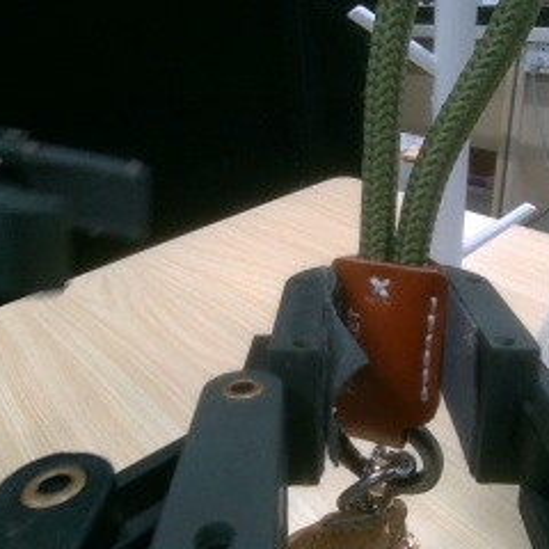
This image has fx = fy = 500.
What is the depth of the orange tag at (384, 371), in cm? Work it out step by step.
Actual size ≈ 3.3 cm
Opposite edges: (380, 441), (391, 263)
Size in the image = sqrt((391 - 380)^2 + (441 - 263)^2) = 178 px
Distance from the camera = focal length * actual size / size in the image = 500 * 3.3 / 178 = 9.3 cm
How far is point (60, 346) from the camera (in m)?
0.37
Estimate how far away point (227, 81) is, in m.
1.08
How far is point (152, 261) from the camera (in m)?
0.48
